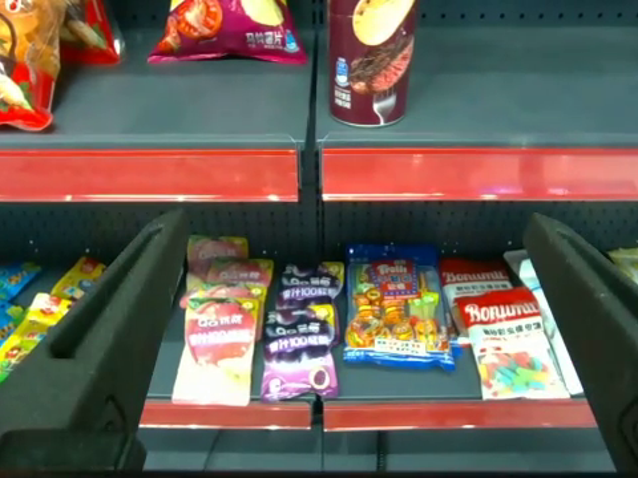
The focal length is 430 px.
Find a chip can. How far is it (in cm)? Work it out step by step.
Location: (370, 24)
Edges: (330, 63), (410, 63)
Apparent size = 410 - 330 = 80 px
Actual size ≈ 6.1 cm
Depth = focal length × actual size / apparent size = 430 × 6.1 / 80 = 32.8 cm
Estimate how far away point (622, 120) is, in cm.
34.8
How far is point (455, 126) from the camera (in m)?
0.34
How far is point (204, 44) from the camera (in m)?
0.46
